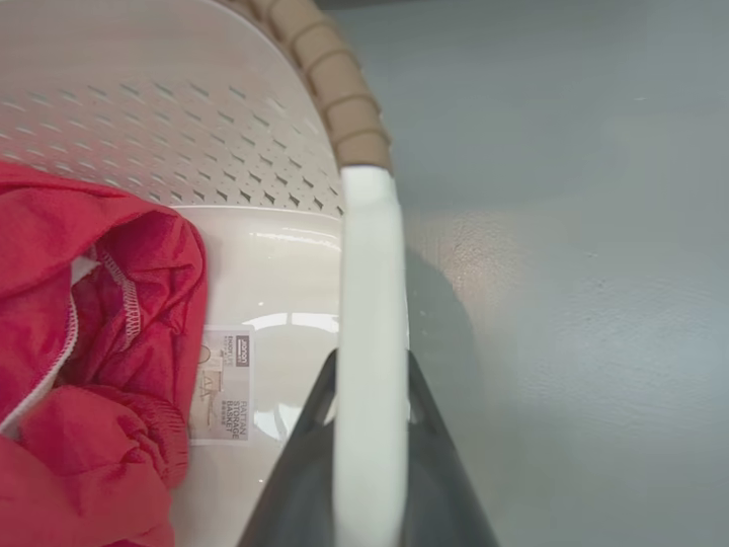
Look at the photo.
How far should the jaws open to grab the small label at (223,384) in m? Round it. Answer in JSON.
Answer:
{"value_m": 0.03}
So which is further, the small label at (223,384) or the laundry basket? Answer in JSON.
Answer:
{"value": "small label"}
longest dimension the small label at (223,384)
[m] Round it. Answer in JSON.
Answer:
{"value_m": 0.05}
